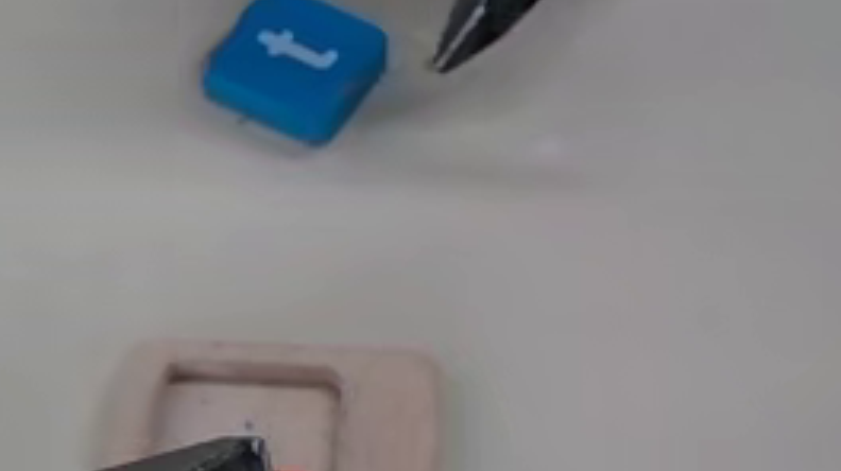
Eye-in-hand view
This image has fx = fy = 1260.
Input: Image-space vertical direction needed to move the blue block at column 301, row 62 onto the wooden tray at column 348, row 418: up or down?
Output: down
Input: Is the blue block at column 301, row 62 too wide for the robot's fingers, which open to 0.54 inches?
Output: yes
